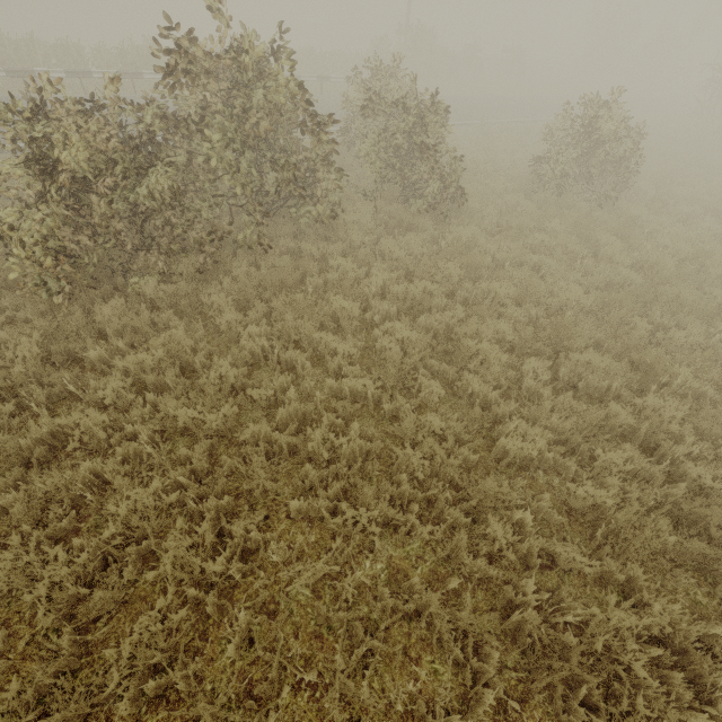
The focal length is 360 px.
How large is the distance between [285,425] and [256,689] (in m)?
2.58

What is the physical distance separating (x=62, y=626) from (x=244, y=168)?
6.41m

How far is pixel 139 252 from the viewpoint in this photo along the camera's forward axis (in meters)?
6.44

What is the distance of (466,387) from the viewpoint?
206 inches

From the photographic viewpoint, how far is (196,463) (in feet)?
13.0

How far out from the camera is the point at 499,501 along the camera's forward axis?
13.2ft

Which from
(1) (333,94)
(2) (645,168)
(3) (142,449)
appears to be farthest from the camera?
(1) (333,94)

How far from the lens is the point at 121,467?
3869 mm

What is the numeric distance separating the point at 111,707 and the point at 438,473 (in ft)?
11.4

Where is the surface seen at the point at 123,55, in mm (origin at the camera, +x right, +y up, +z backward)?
(-11882, 15268, -18062)

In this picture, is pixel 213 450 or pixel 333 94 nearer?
pixel 213 450

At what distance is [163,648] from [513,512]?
139 inches

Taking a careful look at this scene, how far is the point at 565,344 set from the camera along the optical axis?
5.95 meters

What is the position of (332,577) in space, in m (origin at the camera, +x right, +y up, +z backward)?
(-0.28, -2.13, -3.56)

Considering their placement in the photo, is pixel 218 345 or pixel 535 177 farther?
pixel 535 177

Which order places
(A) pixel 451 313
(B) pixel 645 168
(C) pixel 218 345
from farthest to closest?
(B) pixel 645 168 → (A) pixel 451 313 → (C) pixel 218 345

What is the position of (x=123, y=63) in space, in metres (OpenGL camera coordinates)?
(-12.11, 15.16, -18.41)

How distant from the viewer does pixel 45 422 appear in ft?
13.5

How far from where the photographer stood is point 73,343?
200 inches

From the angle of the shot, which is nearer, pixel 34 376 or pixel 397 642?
pixel 397 642
